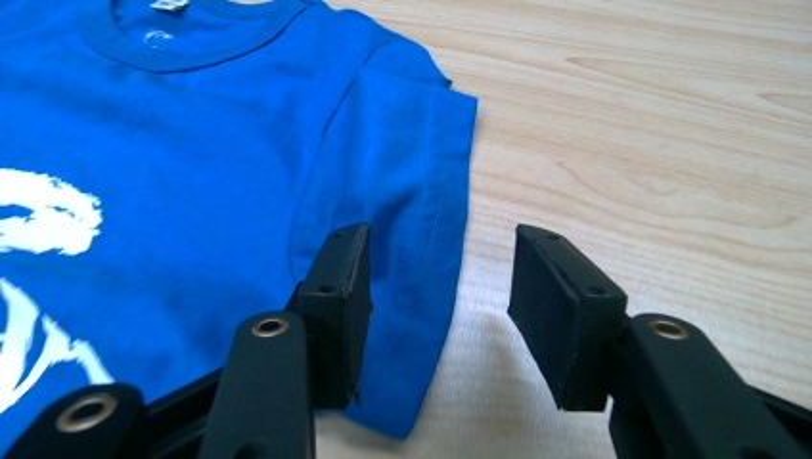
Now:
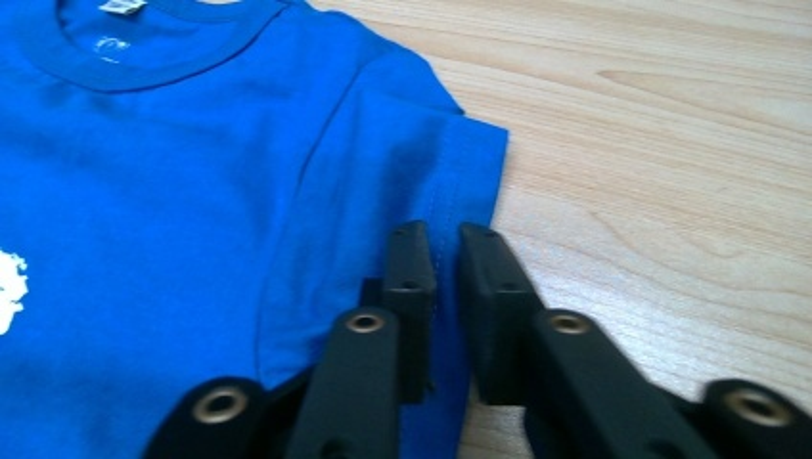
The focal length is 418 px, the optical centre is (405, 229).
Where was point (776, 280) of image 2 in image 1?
[701, 210]
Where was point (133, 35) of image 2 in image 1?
[177, 28]
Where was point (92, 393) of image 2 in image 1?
[159, 292]
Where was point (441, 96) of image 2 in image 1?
[438, 76]
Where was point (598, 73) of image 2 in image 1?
[567, 59]
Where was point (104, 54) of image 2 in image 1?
[153, 43]
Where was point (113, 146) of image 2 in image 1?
[167, 112]
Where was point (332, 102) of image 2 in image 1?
[347, 80]
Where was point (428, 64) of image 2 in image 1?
[426, 51]
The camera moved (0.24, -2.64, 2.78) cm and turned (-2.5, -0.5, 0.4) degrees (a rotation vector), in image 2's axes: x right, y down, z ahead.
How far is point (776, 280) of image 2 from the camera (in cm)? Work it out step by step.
In image 1: (701, 210)
Lens distortion: small
Corrected for the turn = (701, 210) rotated by (2.5, 0.5, -0.4) degrees = (707, 189)
Disparity in y = 189 - 280 = -91 px
Pixels from centre = 189 - 229 = -40 px
Depth = (focal length * move down - pixels from centre * move ahead) / disparity = (418 * (-2.64) - (-40) * 2.78) / (-91) = (-1103.52 - (-111.2)) / (-91) = -992.32 / (-91) = 10.9 cm
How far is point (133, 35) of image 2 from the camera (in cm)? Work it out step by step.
In image 1: (177, 28)
Lens distortion: small
Corrected for the turn = (177, 28) rotated by (2.5, 0.5, -0.4) degrees = (175, 8)
Disparity in x = 175 - 133 = 42 px
Pixels from centre = 175 - 405 = -230 px
Depth = (focal length * move right - pixels from centre * move ahead) / disparity = (418 * 0.24 - (-230) * 2.78) / 42 = (100.32 - (-639.4)) / 42 = 739.72 / 42 = 17.6 cm
